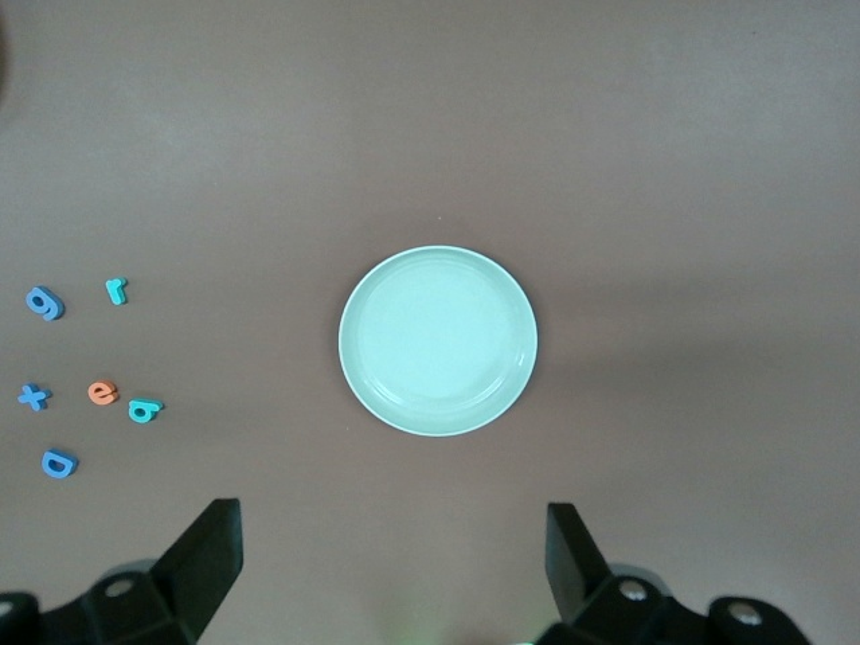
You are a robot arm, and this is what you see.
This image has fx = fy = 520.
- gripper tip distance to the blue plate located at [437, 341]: 378mm
